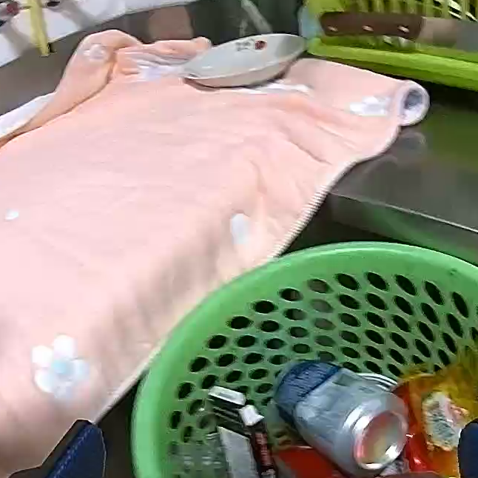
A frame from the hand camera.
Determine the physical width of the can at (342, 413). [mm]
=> 64
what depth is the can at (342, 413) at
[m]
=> 0.304
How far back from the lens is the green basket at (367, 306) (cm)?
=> 36.9
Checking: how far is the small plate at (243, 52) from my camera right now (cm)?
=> 63.6
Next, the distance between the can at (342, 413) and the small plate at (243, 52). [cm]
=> 57.7
